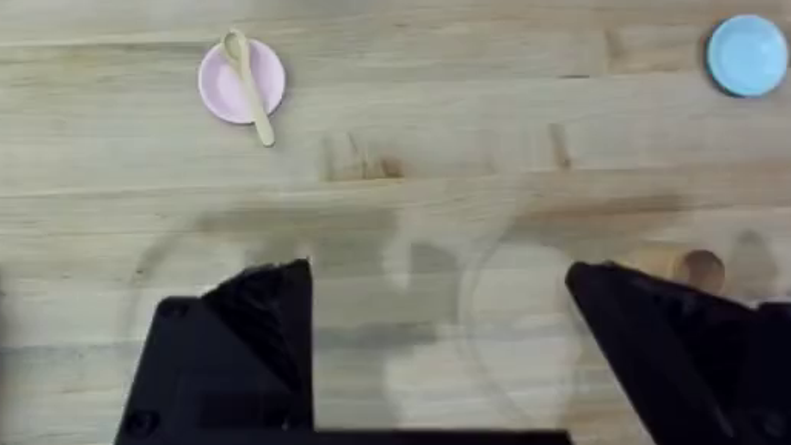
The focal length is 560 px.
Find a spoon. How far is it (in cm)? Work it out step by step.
Position in the image: (234, 40)
Edges: (231, 30), (263, 145)
Span in pixels = √((263 - 231)² + (145 - 30)²) = 119 px
Physical span ≈ 10.9 cm
Depth = focal length · physical span / span in pixels = 560 · 10.9 / 119 = 51.3 cm
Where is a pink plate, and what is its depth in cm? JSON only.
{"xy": [220, 86], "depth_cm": 51.7}
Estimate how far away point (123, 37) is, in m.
0.520
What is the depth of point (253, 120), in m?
0.512
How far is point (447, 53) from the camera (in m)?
0.536
